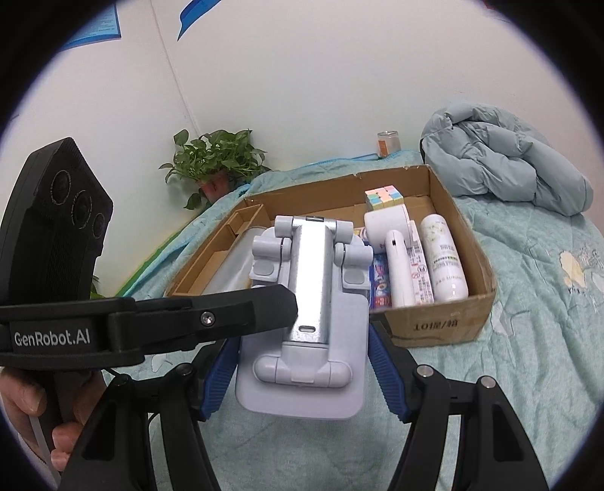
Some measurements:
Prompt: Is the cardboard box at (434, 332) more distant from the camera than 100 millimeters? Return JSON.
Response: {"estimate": true}

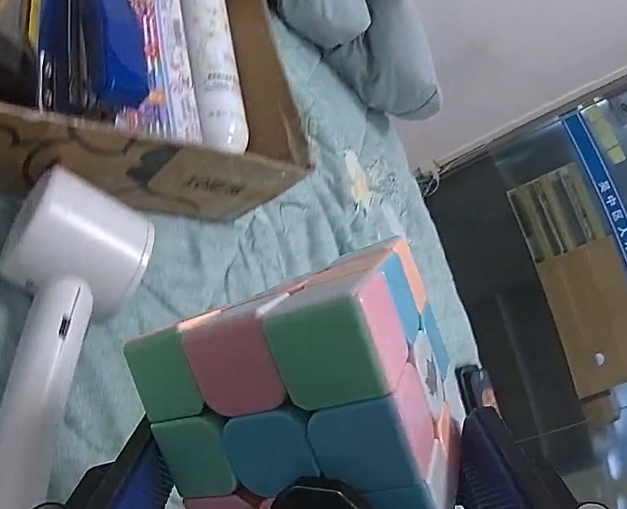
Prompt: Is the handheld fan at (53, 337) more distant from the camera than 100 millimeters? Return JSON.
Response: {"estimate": true}

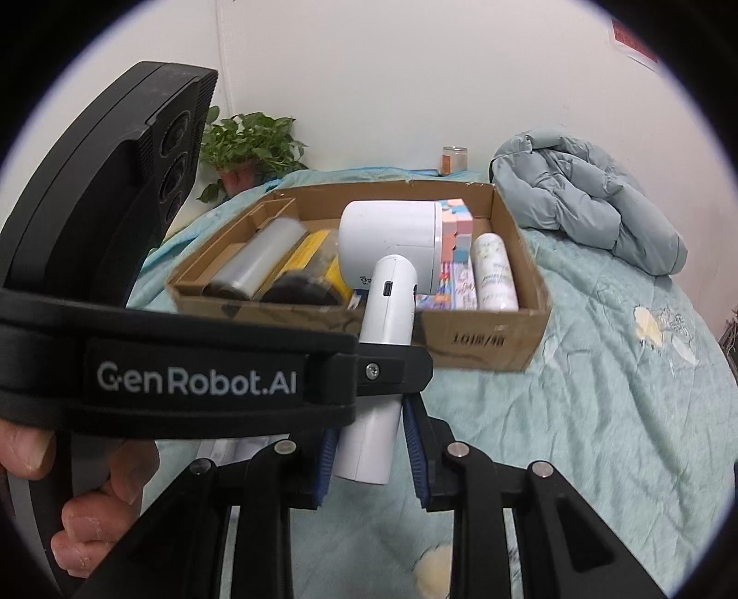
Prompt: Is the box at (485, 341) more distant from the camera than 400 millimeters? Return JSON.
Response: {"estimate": false}

